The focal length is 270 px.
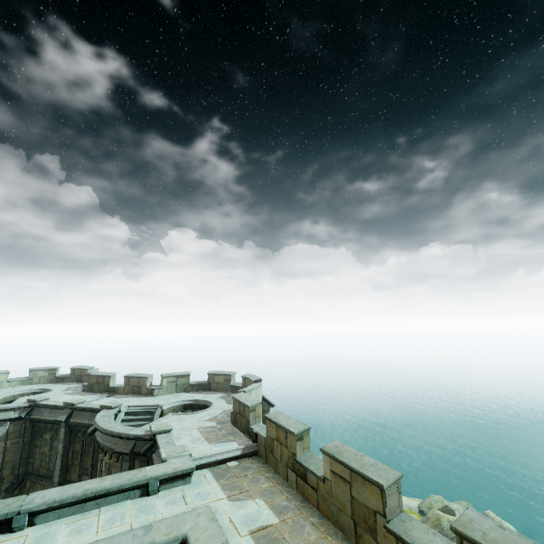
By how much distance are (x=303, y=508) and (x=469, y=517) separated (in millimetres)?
4963

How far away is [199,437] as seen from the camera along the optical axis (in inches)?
509

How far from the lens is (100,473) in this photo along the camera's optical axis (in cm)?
1412

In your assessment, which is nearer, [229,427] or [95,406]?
[229,427]

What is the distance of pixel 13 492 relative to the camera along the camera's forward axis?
58.0 ft

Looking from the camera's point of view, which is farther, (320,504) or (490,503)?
(490,503)

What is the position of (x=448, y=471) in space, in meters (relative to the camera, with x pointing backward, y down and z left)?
(-53.38, 39.11, -34.61)

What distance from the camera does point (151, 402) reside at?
1923 centimetres

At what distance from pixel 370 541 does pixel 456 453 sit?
80863 mm

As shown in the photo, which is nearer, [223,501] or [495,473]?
[223,501]

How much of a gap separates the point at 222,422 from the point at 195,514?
314 inches

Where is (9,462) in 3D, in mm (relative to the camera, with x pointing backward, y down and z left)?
(-18125, 12716, 17474)

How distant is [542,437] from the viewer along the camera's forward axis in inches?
2749

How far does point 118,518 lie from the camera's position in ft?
26.0

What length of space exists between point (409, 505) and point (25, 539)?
92.9 feet

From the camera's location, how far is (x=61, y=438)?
57.9ft

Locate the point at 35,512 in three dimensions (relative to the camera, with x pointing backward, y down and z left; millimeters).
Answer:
(-7691, 6814, 6694)

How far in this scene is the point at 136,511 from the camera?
27.0 ft

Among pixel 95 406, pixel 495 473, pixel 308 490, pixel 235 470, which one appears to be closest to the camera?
pixel 308 490

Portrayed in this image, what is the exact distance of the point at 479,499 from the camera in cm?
4297

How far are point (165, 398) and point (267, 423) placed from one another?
12.4 metres

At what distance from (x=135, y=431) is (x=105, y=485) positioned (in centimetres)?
520

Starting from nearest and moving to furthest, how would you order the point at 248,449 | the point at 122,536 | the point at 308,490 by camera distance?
1. the point at 122,536
2. the point at 308,490
3. the point at 248,449
